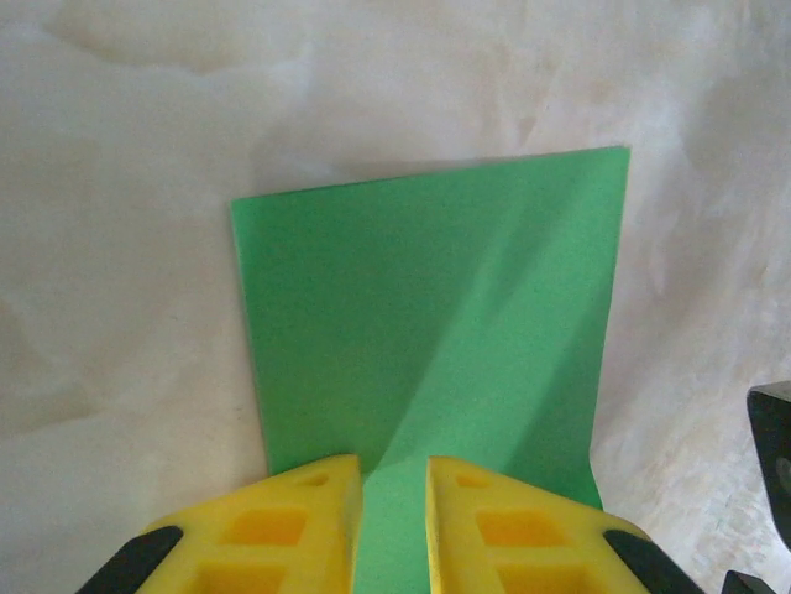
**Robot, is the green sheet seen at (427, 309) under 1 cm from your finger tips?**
no

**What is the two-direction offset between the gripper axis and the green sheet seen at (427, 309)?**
right: 0.7 cm, up: 3.0 cm

